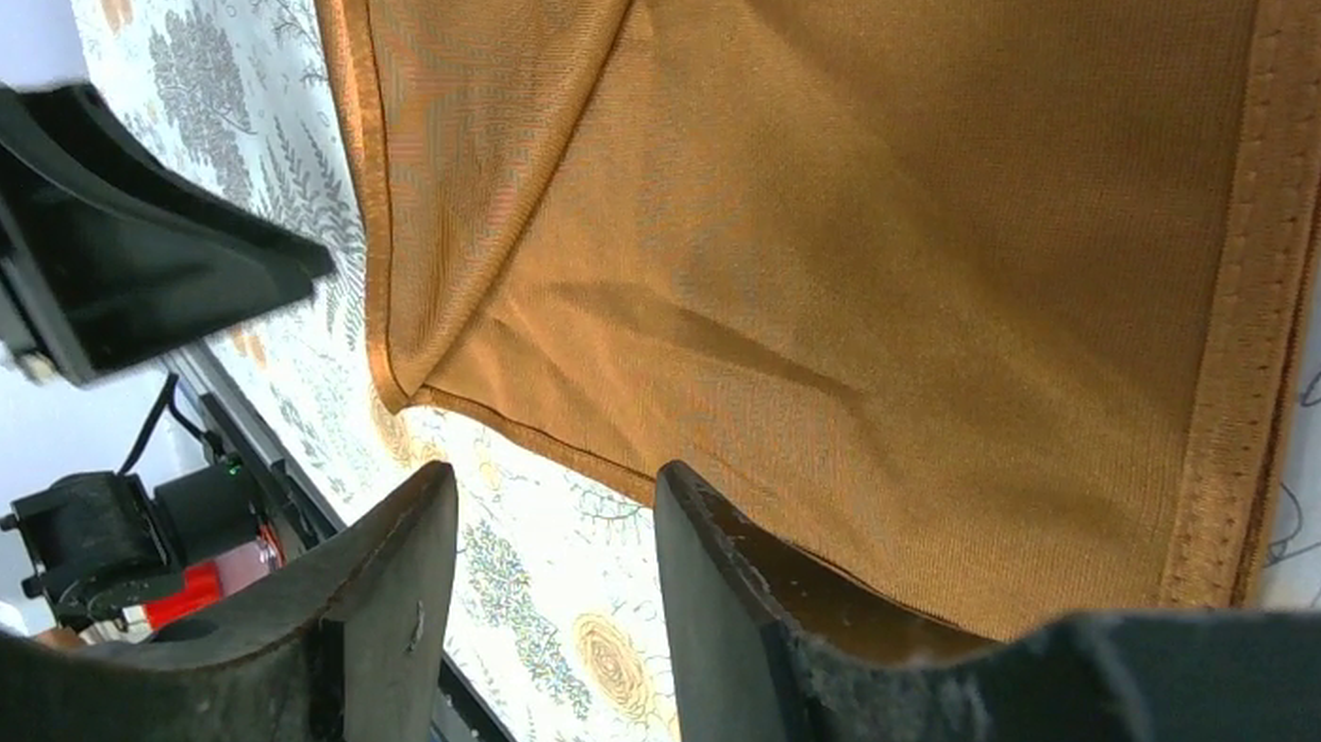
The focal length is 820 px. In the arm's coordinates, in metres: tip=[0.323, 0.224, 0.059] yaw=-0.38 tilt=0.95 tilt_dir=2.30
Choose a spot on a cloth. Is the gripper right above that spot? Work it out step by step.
Cloth: at (842, 191)
Going straight down, the gripper lands at: (742, 387)
Gap right in the picture ≈ 0.017 m
Gap up in the picture ≈ 0.047 m
Picture right, in the arm's axes = (cos(yaw), sin(yaw)) = (cos(-0.38), sin(-0.38)) = (0.929, -0.371)
Picture up, in the arm's axes = (-sin(yaw), cos(yaw)) = (0.371, 0.929)
Move = gap right × picture right + gap up × picture up = 0.017 × (0.929, -0.371) + 0.047 × (0.371, 0.929) = (0.033, 0.037) m
Goal = tip + move = (0.323, 0.224) + (0.033, 0.037) = (0.356, 0.261) m
Length of the move = √(0.033² + 0.037²) = 0.050 m
Lined up (within 0.02 m)? 0.050 ≥ 0.02, so no
